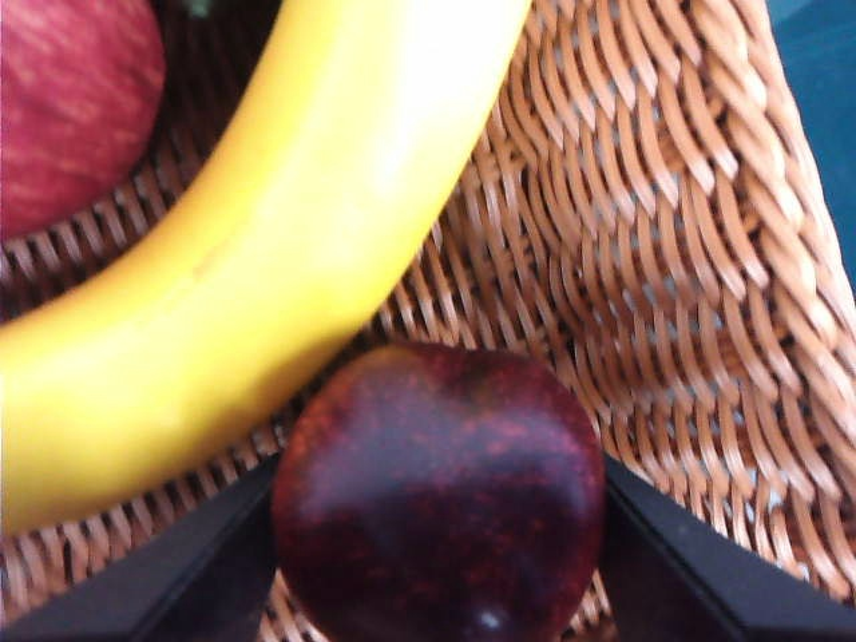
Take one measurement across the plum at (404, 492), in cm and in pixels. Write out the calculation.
Actual size ≈ 5.3 cm
Edges: (273, 492), (603, 492)
Size in pixels = 603 − 273 = 330 px
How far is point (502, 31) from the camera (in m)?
0.10
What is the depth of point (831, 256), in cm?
10.3
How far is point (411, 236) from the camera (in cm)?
11.2
